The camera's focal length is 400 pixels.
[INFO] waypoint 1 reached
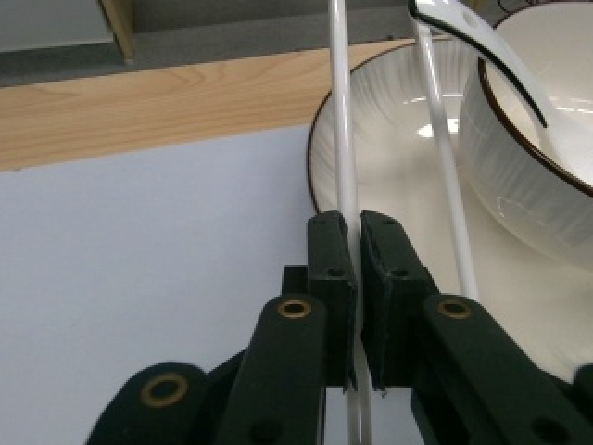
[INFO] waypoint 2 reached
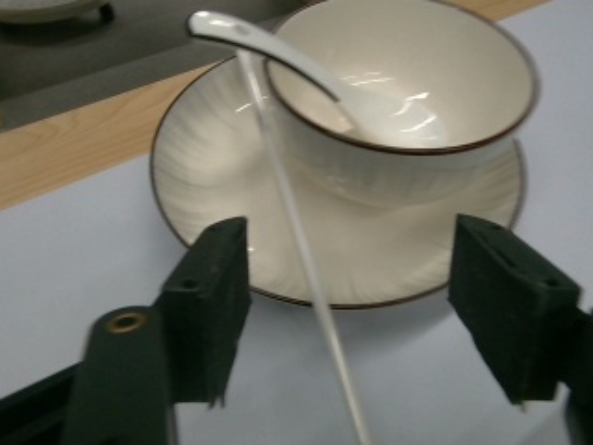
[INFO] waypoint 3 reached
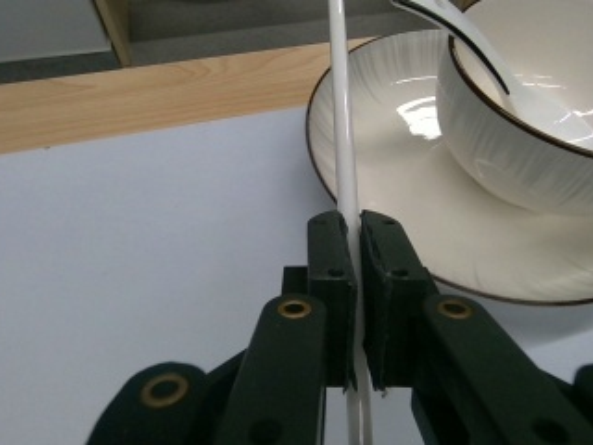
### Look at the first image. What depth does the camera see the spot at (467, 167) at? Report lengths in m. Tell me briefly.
Approximately 0.15 m.

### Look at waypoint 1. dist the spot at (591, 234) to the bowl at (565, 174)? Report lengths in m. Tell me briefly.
It's about 0.02 m.

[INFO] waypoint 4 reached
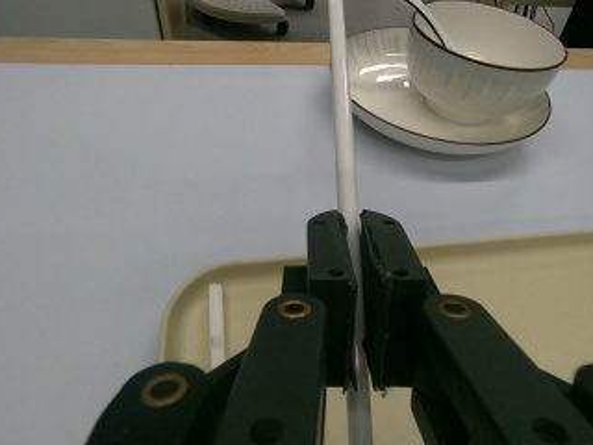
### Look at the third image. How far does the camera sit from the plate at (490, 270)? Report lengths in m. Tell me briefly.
It's roughly 0.17 m from the lens.

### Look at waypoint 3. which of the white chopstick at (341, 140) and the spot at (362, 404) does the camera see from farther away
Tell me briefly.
Probably the white chopstick at (341, 140).

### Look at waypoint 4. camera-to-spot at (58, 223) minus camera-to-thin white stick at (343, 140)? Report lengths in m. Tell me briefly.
Depth difference is 0.10 m.

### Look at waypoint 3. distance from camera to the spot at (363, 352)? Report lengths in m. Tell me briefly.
About 0.09 m from the camera.

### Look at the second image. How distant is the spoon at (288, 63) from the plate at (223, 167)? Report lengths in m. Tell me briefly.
0.07 m

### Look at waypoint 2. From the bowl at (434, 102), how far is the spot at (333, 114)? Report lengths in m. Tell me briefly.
Estimated: 0.06 m.

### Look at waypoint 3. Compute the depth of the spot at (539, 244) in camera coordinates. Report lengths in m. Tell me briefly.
Estimated at 0.18 m.

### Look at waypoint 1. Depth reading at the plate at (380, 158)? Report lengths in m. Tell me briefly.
Somewhere near 0.19 m.

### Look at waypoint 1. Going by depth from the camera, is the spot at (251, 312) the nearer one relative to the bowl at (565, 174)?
No

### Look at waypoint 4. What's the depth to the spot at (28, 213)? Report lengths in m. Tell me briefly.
I'd say 0.24 m.

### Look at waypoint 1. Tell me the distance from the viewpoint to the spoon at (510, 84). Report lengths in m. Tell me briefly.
I'd say 0.13 m.

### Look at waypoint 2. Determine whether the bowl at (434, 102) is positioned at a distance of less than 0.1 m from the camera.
No

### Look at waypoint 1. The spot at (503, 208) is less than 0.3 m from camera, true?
Yes

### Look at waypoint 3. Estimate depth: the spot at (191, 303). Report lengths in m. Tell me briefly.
About 0.17 m from the camera.

